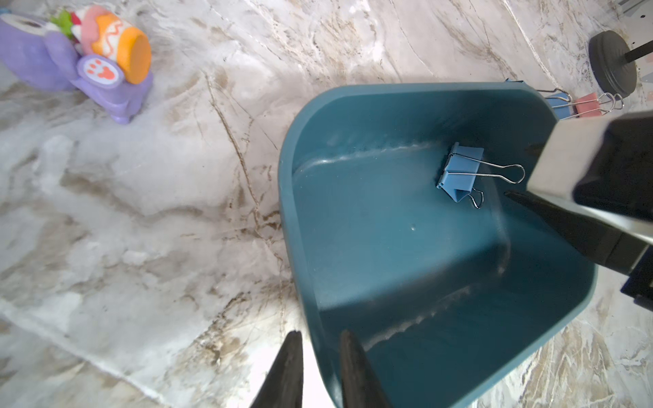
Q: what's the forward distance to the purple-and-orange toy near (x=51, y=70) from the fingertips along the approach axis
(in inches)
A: The approach-axis offset between the TCP and the purple-and-orange toy near (x=51, y=70) is 2.3 inches.
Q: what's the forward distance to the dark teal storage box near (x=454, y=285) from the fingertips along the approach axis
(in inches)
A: The approach-axis offset between the TCP and the dark teal storage box near (x=454, y=285) is 3.6 inches.
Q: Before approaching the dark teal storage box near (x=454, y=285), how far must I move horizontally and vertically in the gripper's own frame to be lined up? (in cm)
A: In the gripper frame, pointing the fingers straight at the dark teal storage box near (x=454, y=285) calls for a shift of 11.7 centimetres to the right and 6.1 centimetres down.
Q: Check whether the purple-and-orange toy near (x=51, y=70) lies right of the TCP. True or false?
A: False
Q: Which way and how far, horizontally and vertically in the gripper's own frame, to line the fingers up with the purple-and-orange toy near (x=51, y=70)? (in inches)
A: The sideways and vertical offset from the gripper's axis to the purple-and-orange toy near (x=51, y=70) is 4.9 inches to the left and 3.7 inches up.
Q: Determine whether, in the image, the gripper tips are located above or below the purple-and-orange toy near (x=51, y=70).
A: The gripper tips appear below the purple-and-orange toy near (x=51, y=70) in the image.
